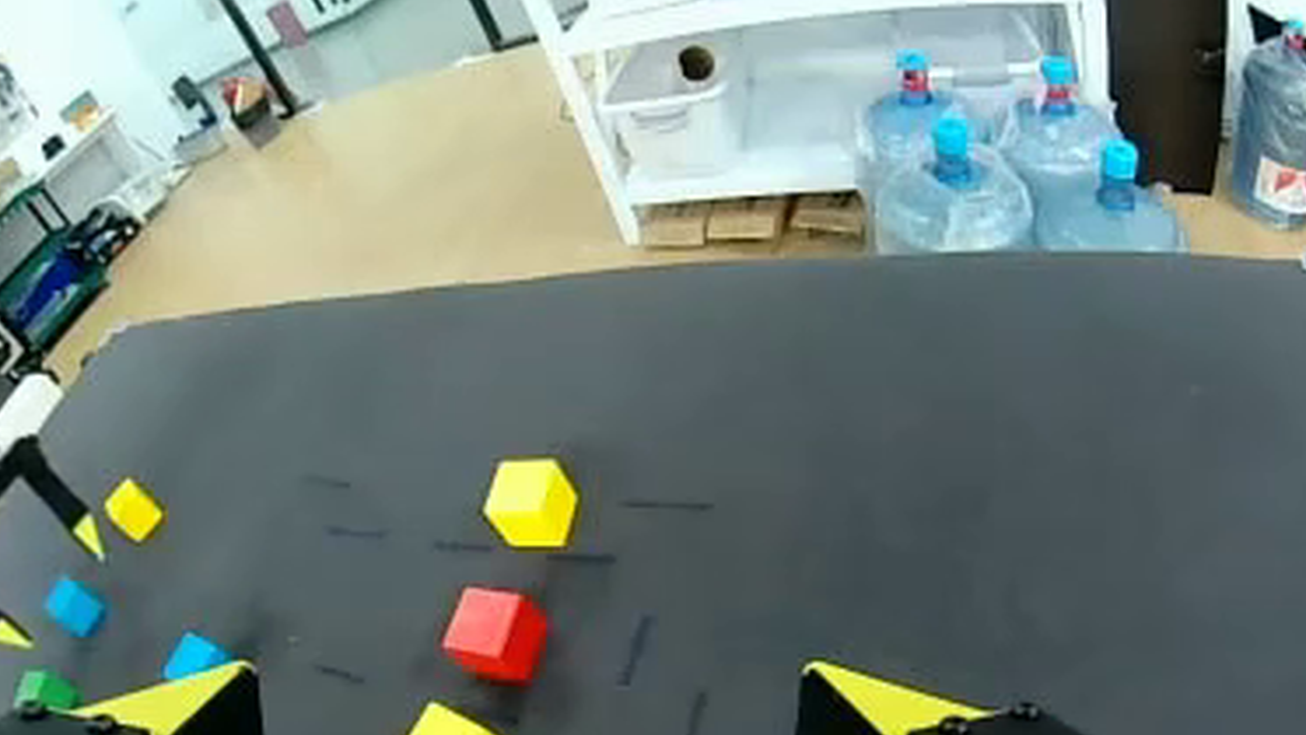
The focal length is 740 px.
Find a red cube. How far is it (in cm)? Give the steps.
Position in the image: (498, 631)
Opposite edges: (452, 616), (537, 650)
Size in pixels = sqrt((537 - 452)^2 + (650 - 616)^2) = 92 px
Real size ≈ 3.9 cm
Depth = focal length * real size / size in pixels = 740 * 3.9 / 92 = 31.4 cm
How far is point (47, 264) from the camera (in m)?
3.524
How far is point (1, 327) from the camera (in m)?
3.176
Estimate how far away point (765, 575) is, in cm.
30.2
